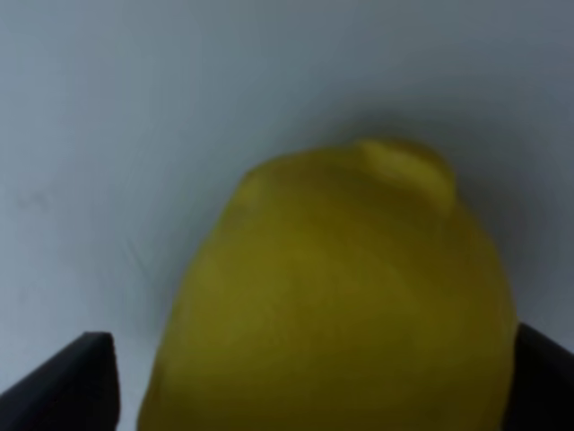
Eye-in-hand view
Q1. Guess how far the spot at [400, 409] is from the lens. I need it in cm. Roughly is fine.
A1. Around 9 centimetres.

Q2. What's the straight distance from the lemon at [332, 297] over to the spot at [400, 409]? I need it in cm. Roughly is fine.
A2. 2 centimetres

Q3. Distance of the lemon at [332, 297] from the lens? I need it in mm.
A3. 88 millimetres, roughly.

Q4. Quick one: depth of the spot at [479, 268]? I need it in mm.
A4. It's roughly 96 millimetres from the lens.

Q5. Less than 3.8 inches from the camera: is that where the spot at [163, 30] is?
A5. no

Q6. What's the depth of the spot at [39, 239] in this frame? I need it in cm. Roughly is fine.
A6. Around 14 centimetres.

